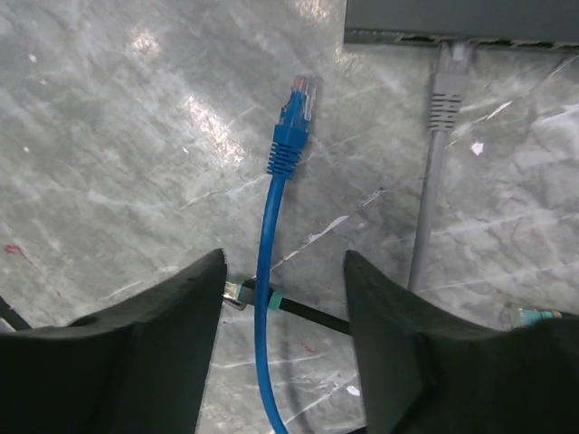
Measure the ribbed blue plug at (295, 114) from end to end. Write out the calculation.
True size ~ 4.5 cm
Edges: (280, 175), (305, 77)
Apparent size = sqrt((305 - 280)**2 + (175 - 77)**2) = 101 px
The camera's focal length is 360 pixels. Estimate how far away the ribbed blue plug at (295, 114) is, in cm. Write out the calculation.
Depth = focal length * true size / apparent size = 360 * 4.5 / 101 = 16.0 cm
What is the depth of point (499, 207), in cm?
16.2
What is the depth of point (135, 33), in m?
0.16
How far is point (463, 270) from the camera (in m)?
0.17
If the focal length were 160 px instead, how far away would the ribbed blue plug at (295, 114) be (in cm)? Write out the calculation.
Depth = focal length * true size / apparent size = 160 * 4.5 / 101 = 7.1 cm
